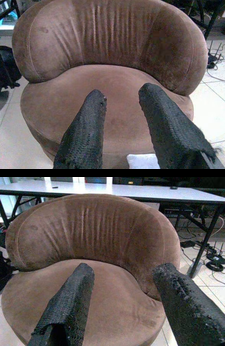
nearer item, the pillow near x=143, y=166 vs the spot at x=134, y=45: The pillow near x=143, y=166.
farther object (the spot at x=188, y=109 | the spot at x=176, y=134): The spot at x=188, y=109.
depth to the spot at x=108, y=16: 81.5 cm.
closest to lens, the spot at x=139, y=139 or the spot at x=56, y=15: The spot at x=139, y=139.
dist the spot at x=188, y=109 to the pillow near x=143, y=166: 32.5 cm.
